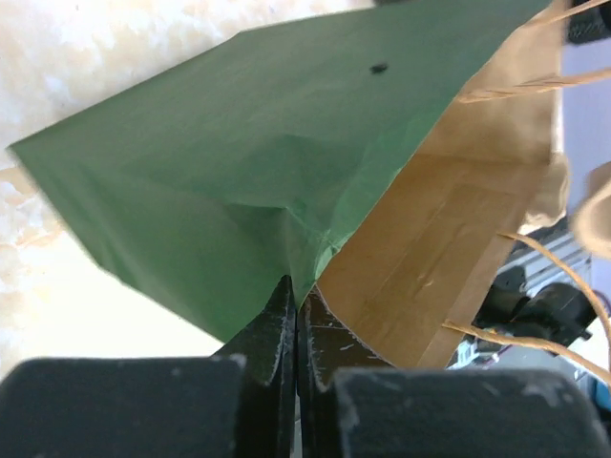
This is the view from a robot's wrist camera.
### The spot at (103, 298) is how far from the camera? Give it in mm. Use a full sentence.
The distance between the lens and the spot at (103, 298) is 374 mm.

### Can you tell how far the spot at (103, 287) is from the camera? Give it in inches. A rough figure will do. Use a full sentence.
In this image, the depth of the spot at (103, 287) is roughly 15 in.

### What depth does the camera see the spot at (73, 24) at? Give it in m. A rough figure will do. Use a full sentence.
From where the picture was taken, the spot at (73, 24) is about 0.34 m away.

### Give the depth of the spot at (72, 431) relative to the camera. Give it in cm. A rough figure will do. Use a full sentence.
In camera coordinates, the spot at (72, 431) has a depth of 3 cm.

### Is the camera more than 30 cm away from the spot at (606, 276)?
Yes

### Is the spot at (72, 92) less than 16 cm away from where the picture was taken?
No

